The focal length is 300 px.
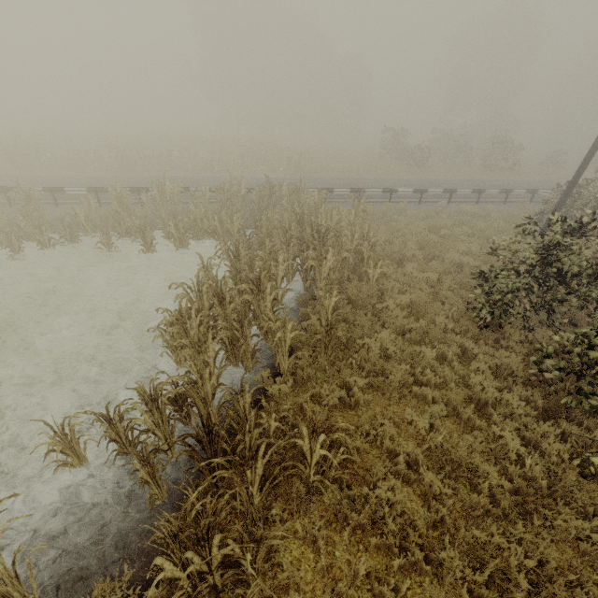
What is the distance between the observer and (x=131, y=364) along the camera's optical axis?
23.5 ft

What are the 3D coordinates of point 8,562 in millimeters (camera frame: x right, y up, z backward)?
(-3828, -3483, -3945)

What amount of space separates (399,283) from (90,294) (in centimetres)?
1045

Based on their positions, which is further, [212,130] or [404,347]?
[212,130]

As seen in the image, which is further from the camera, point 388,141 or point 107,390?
point 388,141

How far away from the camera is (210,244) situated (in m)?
13.8

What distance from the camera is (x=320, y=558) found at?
3914 millimetres

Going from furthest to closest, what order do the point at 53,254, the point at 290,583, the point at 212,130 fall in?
1. the point at 212,130
2. the point at 53,254
3. the point at 290,583

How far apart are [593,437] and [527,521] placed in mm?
2072

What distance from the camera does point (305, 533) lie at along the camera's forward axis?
3.98m

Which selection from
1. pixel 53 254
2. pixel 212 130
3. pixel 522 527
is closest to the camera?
pixel 522 527

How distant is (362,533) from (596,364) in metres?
5.24

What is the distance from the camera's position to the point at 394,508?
4277 millimetres

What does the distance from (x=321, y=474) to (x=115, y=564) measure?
9.81ft

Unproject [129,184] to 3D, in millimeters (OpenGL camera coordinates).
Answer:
(-10626, 7172, -18734)

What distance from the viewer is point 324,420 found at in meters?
5.23

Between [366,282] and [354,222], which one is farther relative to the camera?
[354,222]

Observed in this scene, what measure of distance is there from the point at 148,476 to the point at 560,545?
587cm

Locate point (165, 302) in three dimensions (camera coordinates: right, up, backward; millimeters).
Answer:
(-4290, -105, -9633)
